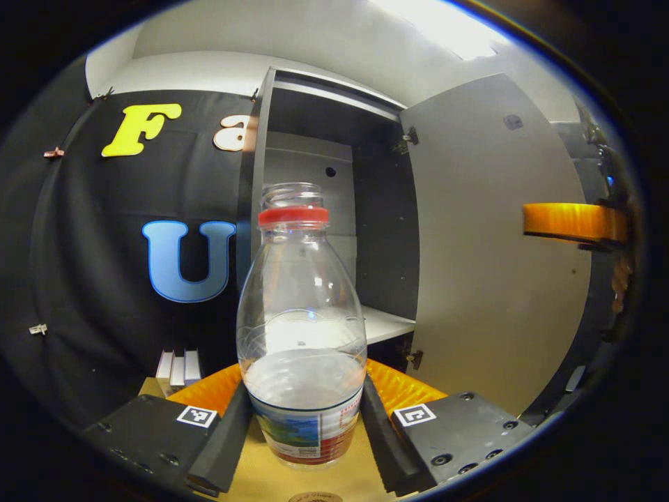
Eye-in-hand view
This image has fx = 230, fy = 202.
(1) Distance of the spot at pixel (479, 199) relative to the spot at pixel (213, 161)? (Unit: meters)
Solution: ~0.831 meters
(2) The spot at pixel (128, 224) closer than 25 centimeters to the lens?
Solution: No.
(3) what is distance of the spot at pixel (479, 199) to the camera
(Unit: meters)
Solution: I'd estimate 0.342 meters.
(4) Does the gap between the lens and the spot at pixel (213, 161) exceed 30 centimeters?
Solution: Yes.
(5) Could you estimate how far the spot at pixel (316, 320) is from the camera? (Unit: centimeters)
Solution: Close to 8.7 centimeters.
